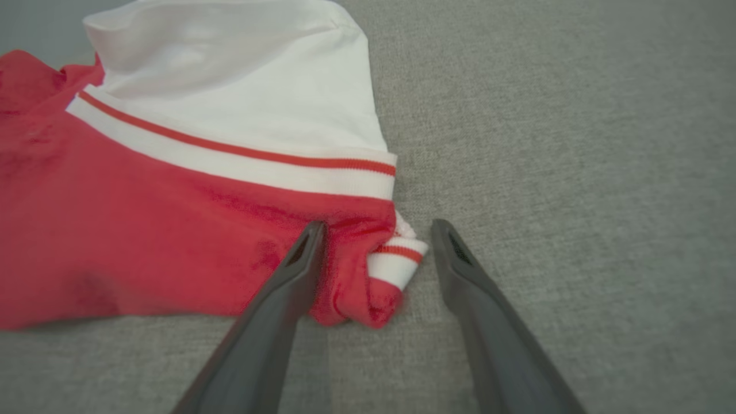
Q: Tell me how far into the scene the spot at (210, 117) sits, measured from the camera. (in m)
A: Roughly 0.136 meters.
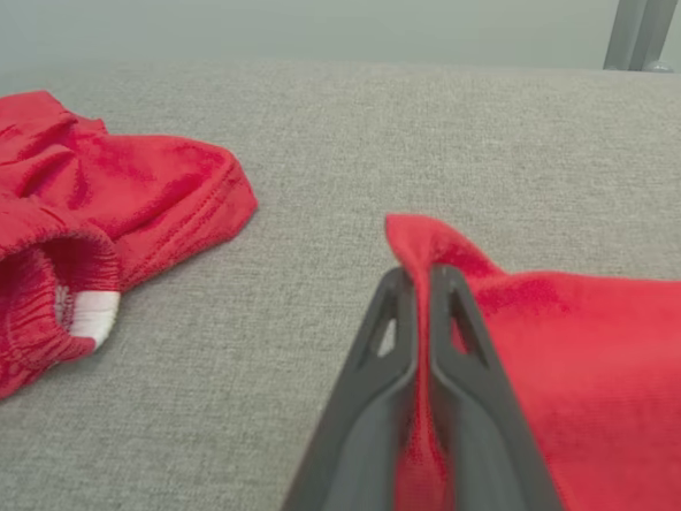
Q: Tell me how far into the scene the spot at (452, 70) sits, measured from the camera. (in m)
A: Roughly 0.315 meters.
